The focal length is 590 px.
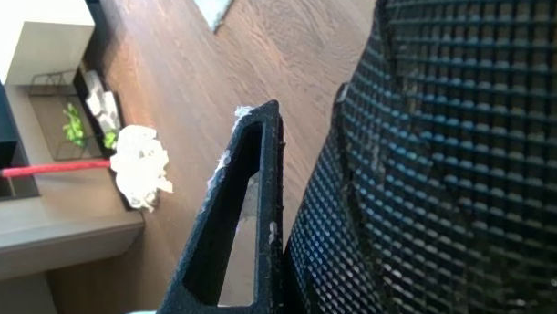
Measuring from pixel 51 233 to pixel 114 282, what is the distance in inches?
30.31

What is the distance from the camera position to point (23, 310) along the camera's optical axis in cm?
308.0

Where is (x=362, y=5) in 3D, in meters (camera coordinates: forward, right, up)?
(1.642, 0.236, 0.428)

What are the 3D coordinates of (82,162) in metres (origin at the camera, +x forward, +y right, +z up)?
(2.701, -0.900, -0.020)

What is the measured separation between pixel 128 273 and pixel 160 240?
417 mm

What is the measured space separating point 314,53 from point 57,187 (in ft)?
4.581

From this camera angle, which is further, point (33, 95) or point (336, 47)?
point (33, 95)

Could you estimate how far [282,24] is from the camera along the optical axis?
1.898m

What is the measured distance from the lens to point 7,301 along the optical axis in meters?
3.019

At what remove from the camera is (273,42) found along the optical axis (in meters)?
1.939

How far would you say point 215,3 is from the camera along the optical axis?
2.152 meters

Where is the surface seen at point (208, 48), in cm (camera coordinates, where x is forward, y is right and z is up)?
(222.8, -26.8, 41.4)

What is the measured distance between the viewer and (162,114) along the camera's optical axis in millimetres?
2545

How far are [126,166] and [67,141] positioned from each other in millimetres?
361

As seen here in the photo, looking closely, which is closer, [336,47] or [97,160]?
[336,47]

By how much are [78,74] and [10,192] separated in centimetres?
78.2

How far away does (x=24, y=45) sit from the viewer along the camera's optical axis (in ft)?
8.607

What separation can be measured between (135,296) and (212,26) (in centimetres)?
147.4

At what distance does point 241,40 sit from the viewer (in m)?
2.070

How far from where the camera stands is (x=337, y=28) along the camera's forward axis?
172.4 centimetres
